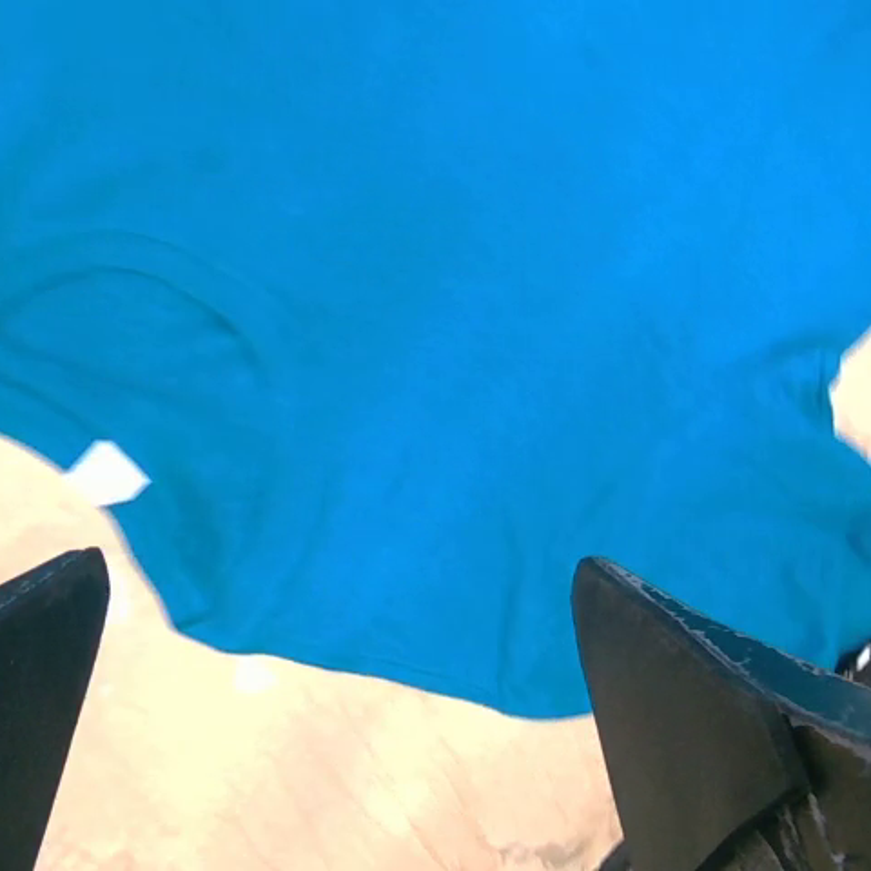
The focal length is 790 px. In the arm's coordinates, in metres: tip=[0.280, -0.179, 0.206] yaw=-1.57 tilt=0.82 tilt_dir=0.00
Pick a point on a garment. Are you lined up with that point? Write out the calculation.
Garment: at (443, 264)
Spot straight below the gripper: (358, 486)
Gap right in the image: about 0.036 m
Gap up in the image: about 0.096 m
Image right, in the arm's axes = (cos(yaw), sin(yaw)) = (cos(-1.57), sin(-1.57)) = (0.001, -1.000)
Image up, in the arm's axes = (-sin(yaw), cos(yaw)) = (1.000, 0.001)
Move = gap right * image right + gap up * image up = 0.036 * (0.001, -1.000) + 0.096 * (1.000, 0.001) = (0.096, -0.036) m
Target = tip + move = (0.280, -0.179) + (0.096, -0.036) = (0.376, -0.215) m
Distance to move = sqrt(0.096^2 + (-0.036)^2) = 0.103 m
Lined up (within 0.02 m)? 0.103 >= 0.02, so no
